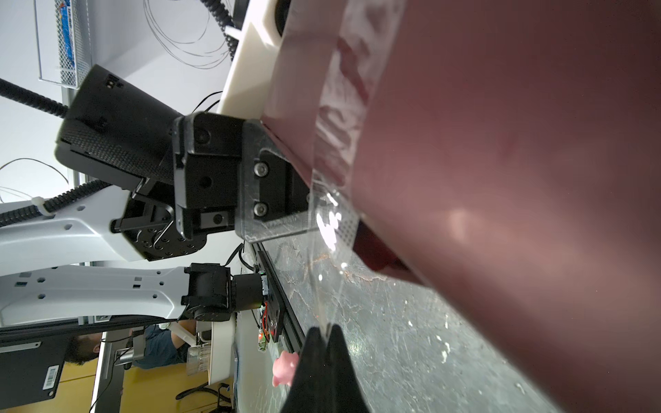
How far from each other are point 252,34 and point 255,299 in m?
0.403

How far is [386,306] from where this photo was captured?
0.180 metres

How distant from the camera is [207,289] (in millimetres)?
388

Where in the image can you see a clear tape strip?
(332, 228)

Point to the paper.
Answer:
(501,178)

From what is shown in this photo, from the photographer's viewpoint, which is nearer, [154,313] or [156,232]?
[156,232]

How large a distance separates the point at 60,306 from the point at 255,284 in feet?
0.817

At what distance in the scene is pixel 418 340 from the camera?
5.99 inches

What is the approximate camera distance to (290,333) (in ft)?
1.152

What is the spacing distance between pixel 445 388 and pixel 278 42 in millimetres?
206

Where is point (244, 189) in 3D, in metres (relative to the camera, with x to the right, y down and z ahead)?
(-0.045, -0.008, 0.131)

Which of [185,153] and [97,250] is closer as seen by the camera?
[185,153]

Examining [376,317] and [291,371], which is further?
[291,371]

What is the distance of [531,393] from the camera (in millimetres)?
100

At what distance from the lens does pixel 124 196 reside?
217 mm

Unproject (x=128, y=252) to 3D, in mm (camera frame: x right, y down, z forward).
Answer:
(-188, 42, 223)

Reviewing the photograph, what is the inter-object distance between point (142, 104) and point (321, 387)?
0.640 feet

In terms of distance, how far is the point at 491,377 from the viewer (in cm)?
11.4

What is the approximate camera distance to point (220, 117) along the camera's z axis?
120mm
